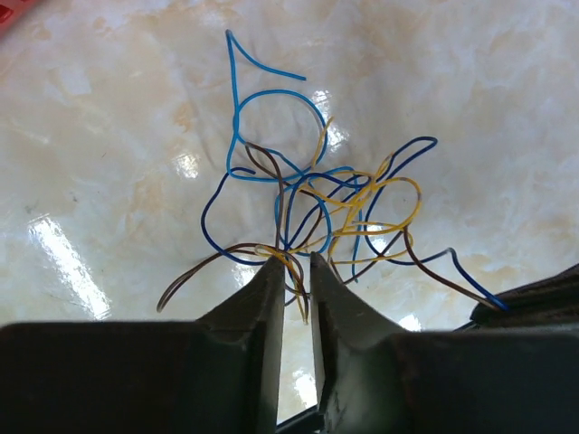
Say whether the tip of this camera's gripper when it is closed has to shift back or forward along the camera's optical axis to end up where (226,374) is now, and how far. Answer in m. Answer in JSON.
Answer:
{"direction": "back", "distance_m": 0.100}

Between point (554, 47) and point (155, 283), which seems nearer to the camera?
point (155, 283)

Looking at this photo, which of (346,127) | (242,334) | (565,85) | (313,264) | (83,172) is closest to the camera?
(242,334)

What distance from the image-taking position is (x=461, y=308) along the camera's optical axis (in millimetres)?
256

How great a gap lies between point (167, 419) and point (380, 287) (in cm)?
22.2

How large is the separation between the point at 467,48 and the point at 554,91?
0.239 ft

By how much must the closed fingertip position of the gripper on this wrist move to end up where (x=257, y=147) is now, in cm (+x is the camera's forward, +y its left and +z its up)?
(5.4, 2.2, 5.9)

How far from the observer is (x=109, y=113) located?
185 mm

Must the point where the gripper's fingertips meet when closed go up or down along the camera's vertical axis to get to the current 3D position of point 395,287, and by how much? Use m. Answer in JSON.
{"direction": "down", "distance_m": 0.029}

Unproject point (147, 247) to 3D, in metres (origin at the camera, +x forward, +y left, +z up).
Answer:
(0.202, 0.085, -0.017)

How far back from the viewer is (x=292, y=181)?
212mm

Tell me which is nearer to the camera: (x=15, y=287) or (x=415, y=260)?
(x=15, y=287)

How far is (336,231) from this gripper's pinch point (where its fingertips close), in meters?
0.080

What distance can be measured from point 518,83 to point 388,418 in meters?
0.261

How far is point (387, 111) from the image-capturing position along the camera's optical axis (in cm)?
21.5

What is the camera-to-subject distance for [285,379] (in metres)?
0.238

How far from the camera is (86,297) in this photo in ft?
0.660

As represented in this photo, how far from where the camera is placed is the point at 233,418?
5.8 centimetres

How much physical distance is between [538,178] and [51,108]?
0.305 m

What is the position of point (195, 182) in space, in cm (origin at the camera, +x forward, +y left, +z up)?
(20.1, 5.6, 2.0)

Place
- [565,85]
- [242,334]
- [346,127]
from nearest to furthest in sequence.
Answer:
[242,334] → [346,127] → [565,85]

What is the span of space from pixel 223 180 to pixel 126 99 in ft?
0.215

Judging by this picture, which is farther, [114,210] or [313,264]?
[114,210]

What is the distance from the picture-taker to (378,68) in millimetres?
208

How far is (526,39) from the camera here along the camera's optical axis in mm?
224

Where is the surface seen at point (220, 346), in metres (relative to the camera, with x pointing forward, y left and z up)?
(0.042, 0.009, -0.015)

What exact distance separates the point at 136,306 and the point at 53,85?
5.00 inches
